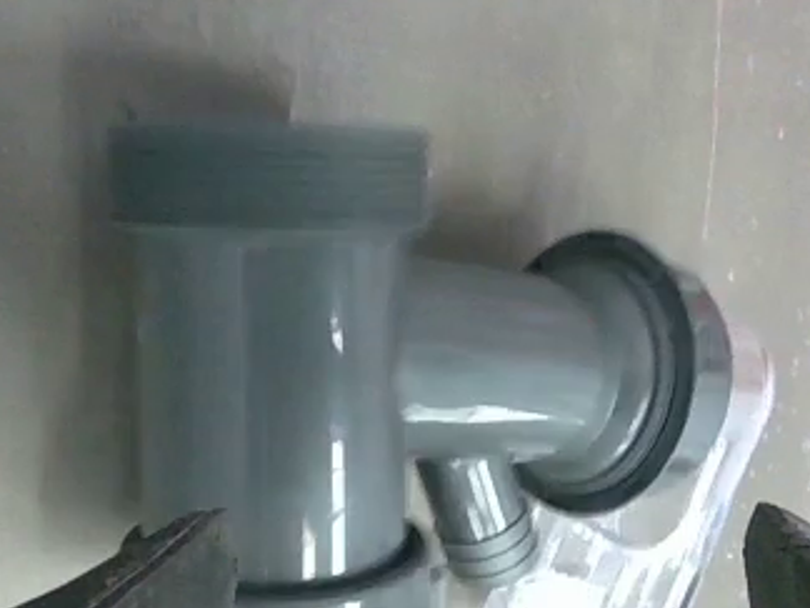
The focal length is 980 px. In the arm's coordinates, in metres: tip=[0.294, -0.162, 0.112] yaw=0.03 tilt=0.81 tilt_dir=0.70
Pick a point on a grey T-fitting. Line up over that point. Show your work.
Grey T-fitting: at (281, 446)
Spot straight below the gripper: (363, 458)
Gap right in the image ≈ -0.015 m
Gap up in the image ≈ 0.005 m
Image right, in the arm's axes = (cos(yaw), sin(yaw)) = (cos(0.03), sin(0.03)) = (1.000, 0.030)
Image up, in the arm's axes = (-sin(yaw), cos(yaw)) = (-0.030, 1.000)
Move = gap right × image right + gap up × image up = -0.015 × (1.000, 0.030) + 0.005 × (-0.030, 1.000) = (-0.015, 0.005) m
Goal = tip + move = (0.294, -0.162) + (-0.015, 0.005) = (0.279, -0.157) m
Distance to move = √((-0.015)² + 0.005²) = 0.016 m
Already lined up (within 0.02 m)? 0.016 < 0.02, so yes
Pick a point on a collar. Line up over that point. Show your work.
Collar: at (631, 389)
Spot straight below the gripper: (363, 458)
Gap right in the image ≈ 0.072 m
Gap up in the image ≈ -0.006 m, ignoring height (the point only appears above the landing spot because of the viewpoint)
Image right, in the arm's axes = (cos(yaw), sin(yaw)) = (cos(0.03), sin(0.03)) = (1.000, 0.030)
Image up, in the arm's axes = (-sin(yaw), cos(yaw)) = (-0.030, 1.000)
Move = gap right × image right + gap up × image up = 0.072 × (1.000, 0.030) + (-0.006) × (-0.030, 1.000) = (0.072, -0.004) m
Goal = tip + move = (0.294, -0.162) + (0.072, -0.004) = (0.366, -0.166) m
Distance to move = √(0.072² + (-0.004)²) = 0.072 m
Already lined up (within 0.02 m)? 0.072 ≥ 0.02, so no
